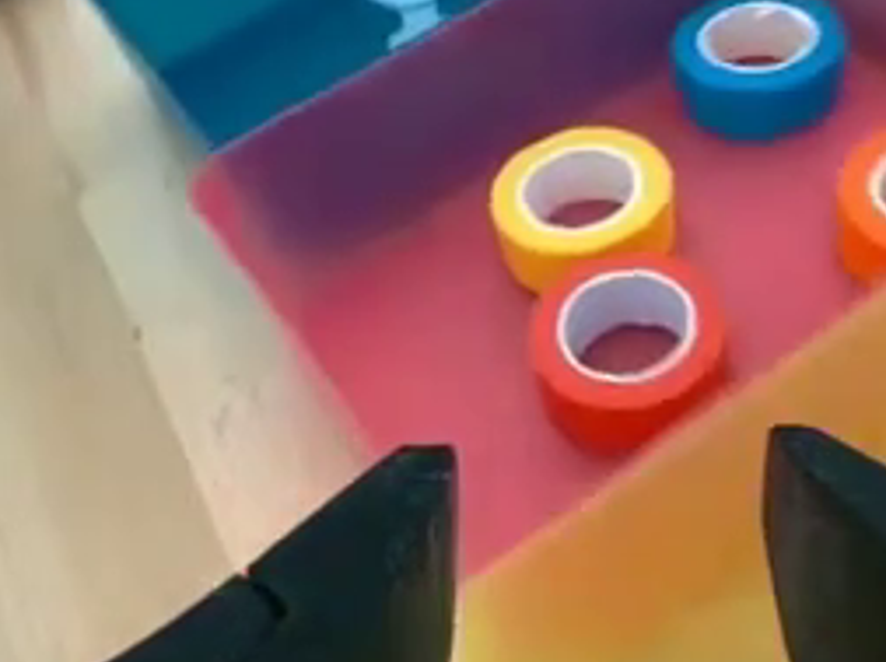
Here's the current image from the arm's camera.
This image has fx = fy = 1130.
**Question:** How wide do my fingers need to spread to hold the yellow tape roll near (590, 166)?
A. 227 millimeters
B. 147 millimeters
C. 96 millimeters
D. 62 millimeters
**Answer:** D

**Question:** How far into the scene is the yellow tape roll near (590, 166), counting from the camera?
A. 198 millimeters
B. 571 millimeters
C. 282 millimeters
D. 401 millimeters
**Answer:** D

